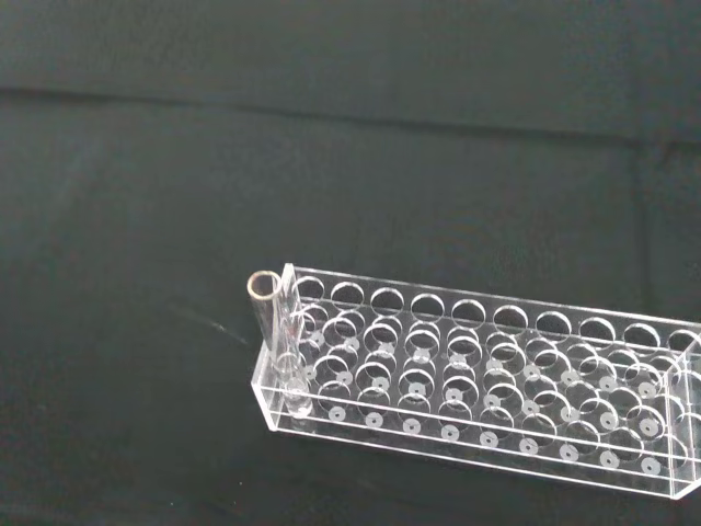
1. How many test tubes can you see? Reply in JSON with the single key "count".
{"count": 1}
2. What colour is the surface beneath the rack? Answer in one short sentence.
The surface is a dark, blackish colour.
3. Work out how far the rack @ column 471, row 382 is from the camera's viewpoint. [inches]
About 15.5 inches.
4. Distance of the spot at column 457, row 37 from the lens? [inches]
About 24.9 inches.
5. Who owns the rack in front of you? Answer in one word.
Unknown
